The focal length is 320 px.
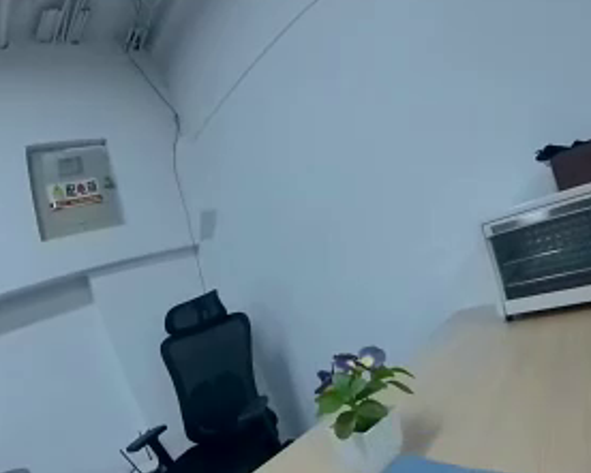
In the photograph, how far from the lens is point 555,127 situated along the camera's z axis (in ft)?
2.468

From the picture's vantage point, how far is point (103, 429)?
1.365m

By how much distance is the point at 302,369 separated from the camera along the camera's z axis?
63.45 inches

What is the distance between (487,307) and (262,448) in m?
1.004

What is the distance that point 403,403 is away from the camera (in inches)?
17.94

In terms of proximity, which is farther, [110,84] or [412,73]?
[110,84]

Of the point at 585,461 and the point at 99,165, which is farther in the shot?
the point at 99,165

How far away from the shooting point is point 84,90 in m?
1.860

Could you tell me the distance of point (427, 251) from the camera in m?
1.071

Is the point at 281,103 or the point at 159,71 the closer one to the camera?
the point at 281,103

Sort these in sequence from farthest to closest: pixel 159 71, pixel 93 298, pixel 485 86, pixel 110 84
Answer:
pixel 159 71
pixel 110 84
pixel 93 298
pixel 485 86

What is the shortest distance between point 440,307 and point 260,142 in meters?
1.115

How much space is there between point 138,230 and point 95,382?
838 mm

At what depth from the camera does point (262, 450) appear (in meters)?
1.085

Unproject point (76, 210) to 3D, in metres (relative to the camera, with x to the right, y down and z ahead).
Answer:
(-1.152, -0.187, 1.635)

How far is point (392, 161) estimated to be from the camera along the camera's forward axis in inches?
44.70

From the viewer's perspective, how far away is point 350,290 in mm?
1329

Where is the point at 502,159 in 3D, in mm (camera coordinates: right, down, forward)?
(591, -258, 870)

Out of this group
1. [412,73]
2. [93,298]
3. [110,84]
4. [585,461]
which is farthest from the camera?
[110,84]

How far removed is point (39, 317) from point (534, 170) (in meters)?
2.122

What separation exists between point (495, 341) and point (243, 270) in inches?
57.63

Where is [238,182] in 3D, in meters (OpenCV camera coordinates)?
(-0.297, -0.284, 1.769)

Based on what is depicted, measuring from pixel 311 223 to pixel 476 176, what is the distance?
0.709 metres
